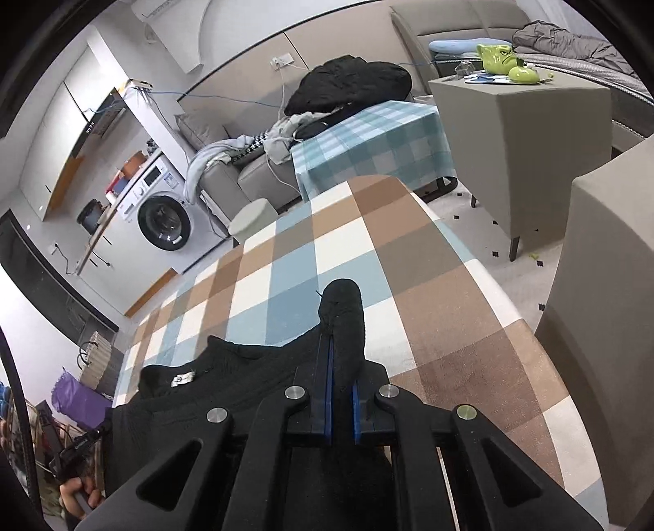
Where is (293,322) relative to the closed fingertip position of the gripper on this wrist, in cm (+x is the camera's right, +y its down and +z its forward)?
(-4.1, 0.3, 10.9)

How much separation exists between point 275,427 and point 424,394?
4.40 inches

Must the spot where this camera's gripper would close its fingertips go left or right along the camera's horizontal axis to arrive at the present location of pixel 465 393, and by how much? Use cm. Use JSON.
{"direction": "right", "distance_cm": 7.9}

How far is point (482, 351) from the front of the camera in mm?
138

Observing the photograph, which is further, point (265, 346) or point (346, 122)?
point (346, 122)

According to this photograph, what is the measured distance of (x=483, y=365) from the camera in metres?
0.131

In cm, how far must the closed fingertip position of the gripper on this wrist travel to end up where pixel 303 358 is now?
7.4

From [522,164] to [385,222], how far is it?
1.383 feet

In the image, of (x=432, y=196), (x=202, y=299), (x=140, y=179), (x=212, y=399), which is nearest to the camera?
(x=212, y=399)

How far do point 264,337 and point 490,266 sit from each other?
26.31 inches

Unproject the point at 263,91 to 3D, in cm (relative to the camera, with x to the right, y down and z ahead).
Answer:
(-63.1, -167.4, 166.7)

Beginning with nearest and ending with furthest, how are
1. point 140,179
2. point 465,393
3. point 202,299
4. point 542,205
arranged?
point 465,393 → point 202,299 → point 542,205 → point 140,179

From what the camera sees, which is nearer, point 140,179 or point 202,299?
point 202,299

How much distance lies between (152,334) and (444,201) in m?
1.044

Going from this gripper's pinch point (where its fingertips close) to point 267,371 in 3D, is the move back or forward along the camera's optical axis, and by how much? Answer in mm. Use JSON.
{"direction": "forward", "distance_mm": 71}

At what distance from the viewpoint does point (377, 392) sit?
0.079m

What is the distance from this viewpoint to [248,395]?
192 mm

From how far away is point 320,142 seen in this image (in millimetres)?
1006

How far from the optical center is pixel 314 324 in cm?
22.4

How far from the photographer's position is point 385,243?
0.245 m

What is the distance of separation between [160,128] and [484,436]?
6.812 ft

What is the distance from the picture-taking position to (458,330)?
15.5 cm

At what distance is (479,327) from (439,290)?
0.046 metres

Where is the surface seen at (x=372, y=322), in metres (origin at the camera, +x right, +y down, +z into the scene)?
(0.030, 0.033, 0.195)

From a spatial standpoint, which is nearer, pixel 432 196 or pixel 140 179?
pixel 432 196

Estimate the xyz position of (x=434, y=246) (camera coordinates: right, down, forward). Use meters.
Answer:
(0.090, -0.031, 0.212)

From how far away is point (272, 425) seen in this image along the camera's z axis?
63 mm
